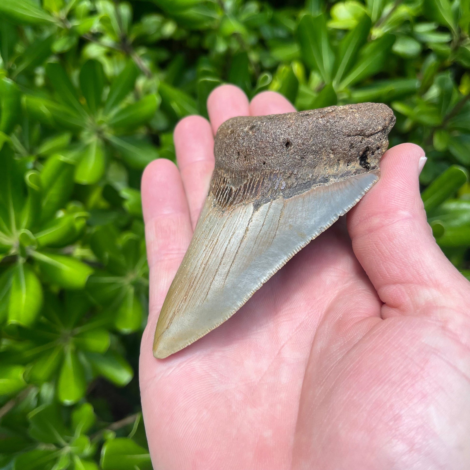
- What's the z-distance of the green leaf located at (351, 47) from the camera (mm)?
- ~299 millimetres
